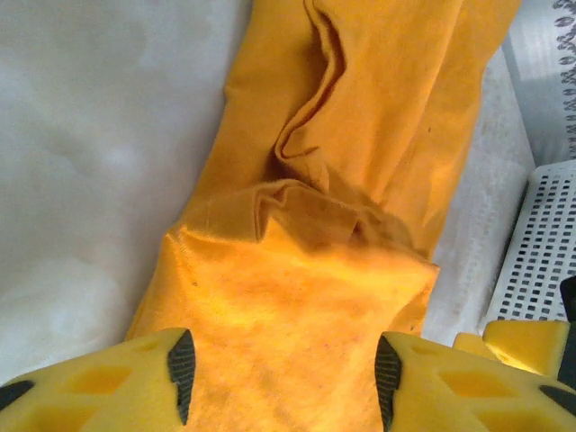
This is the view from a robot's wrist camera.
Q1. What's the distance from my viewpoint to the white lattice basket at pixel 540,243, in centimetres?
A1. approx. 44.3cm

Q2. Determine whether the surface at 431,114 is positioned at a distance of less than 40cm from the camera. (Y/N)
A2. Y

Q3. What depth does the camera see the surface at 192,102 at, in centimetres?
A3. approx. 12.7cm

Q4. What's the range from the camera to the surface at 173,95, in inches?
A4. approx. 4.8in

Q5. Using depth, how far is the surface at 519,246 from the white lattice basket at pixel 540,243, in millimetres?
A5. approx. 23mm

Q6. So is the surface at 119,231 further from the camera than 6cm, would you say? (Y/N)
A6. Y

